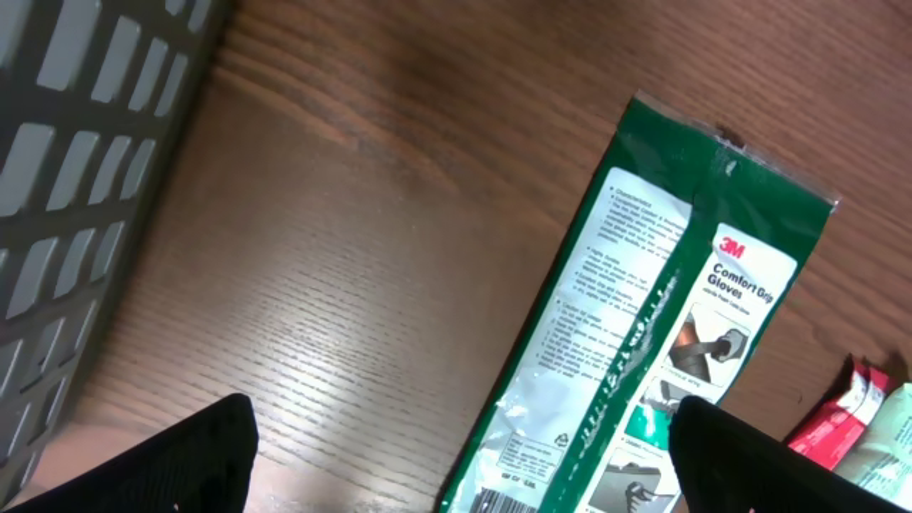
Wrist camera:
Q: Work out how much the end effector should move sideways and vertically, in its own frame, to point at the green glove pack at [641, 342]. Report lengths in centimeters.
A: It's 10.2 cm right and 8.4 cm down in the gripper's frame.
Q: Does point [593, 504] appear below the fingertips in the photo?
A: Yes.
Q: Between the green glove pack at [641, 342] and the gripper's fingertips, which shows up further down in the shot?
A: The gripper's fingertips are further down in the shot.
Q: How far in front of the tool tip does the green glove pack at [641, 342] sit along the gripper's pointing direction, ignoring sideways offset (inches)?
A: Roughly 5.5 in ahead of the tips.
